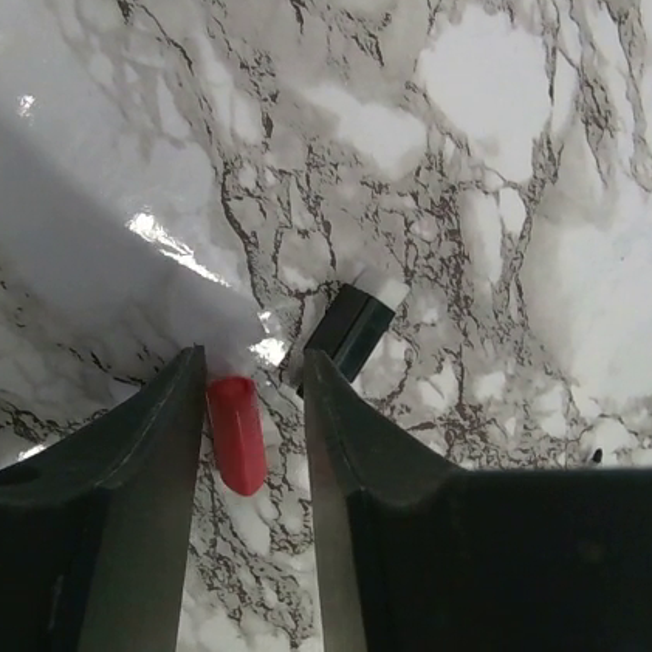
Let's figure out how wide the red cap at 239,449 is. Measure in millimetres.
12 millimetres

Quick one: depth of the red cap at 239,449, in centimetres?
15.7 centimetres

